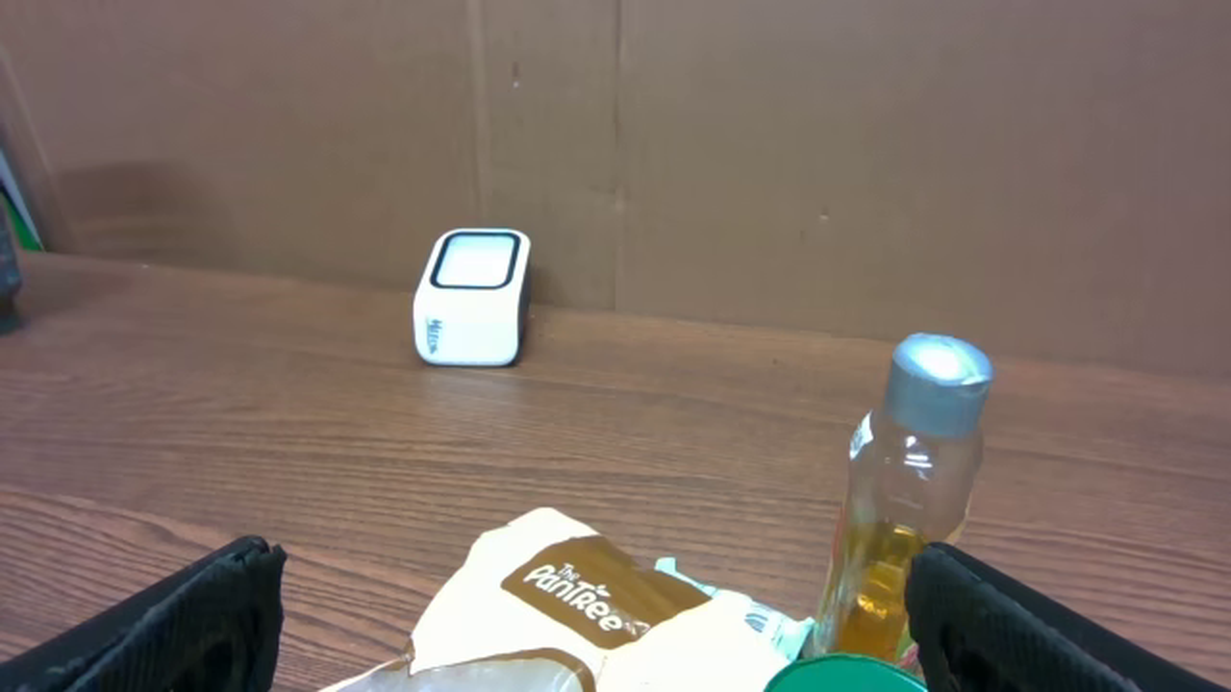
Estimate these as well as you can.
The scanner or the bag: which one is nearer the camera?
the bag
How far should the jaws open to grab the scanner? I need it in centimetres.
approximately 9.4 centimetres
Distance of the bottle from the lens? I need it in centimetres.
approximately 21.2 centimetres
How far off is the bottle near (901,504) from the scanner near (474,298)? I need it in centimetres.
approximately 38.8 centimetres
